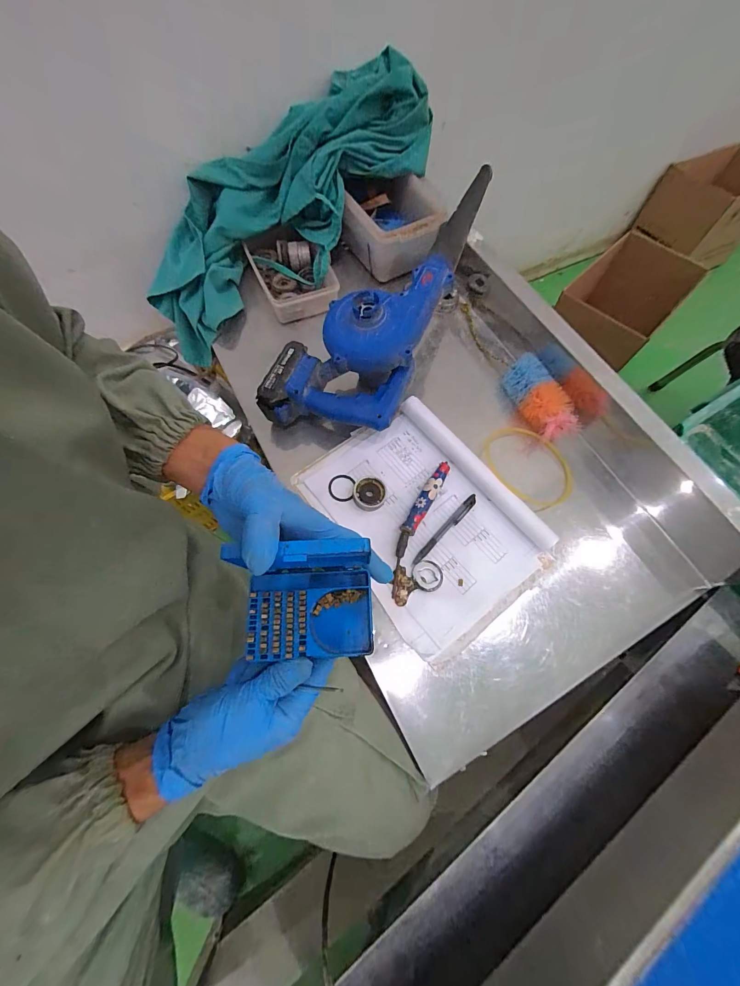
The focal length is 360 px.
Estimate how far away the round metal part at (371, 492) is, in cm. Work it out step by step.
Edges: (370, 477), (370, 511)
Physical size parallel to the image plane: about 5.0 cm
Size in the image = 511 - 477 = 34 px
Distance from the camera = focal length * physical size / size in the image = 360 * 5.0 / 34 = 52.9 cm
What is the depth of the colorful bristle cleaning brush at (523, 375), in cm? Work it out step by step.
Edges: (466, 305), (564, 435)
Physical size parallel to the image plane: about 27.6 cm
Size in the image = sqrt((564 - 466)^2 + (435 - 305)^2) = 163 px
Distance from the camera = focal length * physical size / size in the image = 360 * 27.6 / 163 = 61.0 cm
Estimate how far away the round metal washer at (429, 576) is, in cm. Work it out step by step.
Edges: (427, 560), (427, 592)
Physical size parallel to the image plane: about 4.4 cm
Size in the image = 592 - 560 = 32 px
Distance from the camera = focal length * physical size / size in the image = 360 * 4.4 / 32 = 49.5 cm
